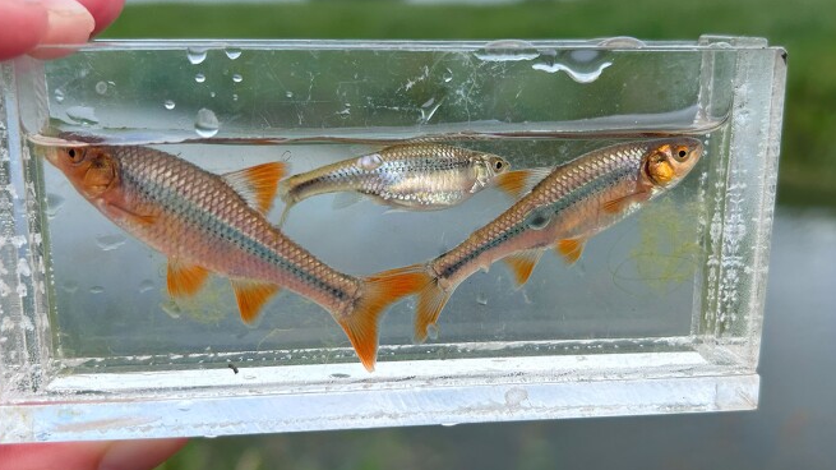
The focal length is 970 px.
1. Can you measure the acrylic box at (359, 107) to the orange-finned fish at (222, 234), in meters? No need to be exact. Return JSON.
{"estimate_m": 0.03}
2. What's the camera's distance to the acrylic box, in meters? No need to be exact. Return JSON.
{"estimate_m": 0.15}
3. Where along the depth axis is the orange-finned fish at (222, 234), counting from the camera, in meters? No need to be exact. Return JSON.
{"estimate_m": 0.15}
